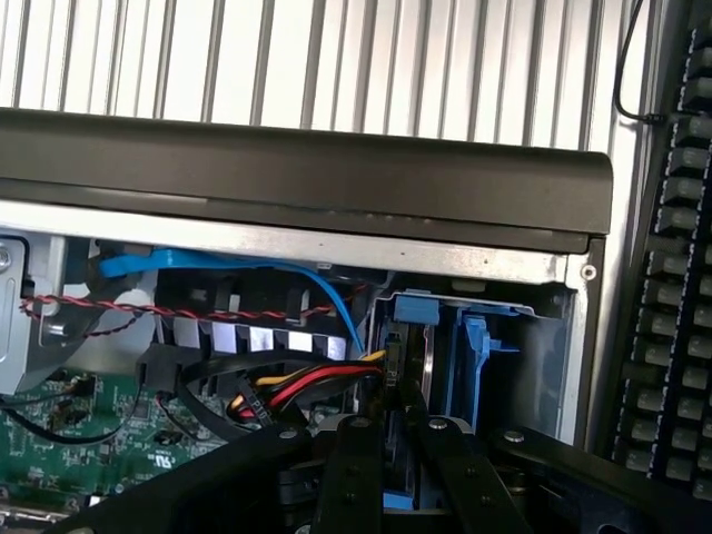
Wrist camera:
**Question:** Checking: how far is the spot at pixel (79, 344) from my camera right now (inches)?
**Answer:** 10.9

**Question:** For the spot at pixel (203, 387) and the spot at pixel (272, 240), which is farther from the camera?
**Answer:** spot at pixel (203, 387)

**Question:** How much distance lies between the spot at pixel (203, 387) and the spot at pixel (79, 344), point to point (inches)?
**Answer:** 3.9

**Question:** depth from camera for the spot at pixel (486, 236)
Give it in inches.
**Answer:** 5.8

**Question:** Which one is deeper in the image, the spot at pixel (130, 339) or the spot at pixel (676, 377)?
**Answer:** spot at pixel (130, 339)

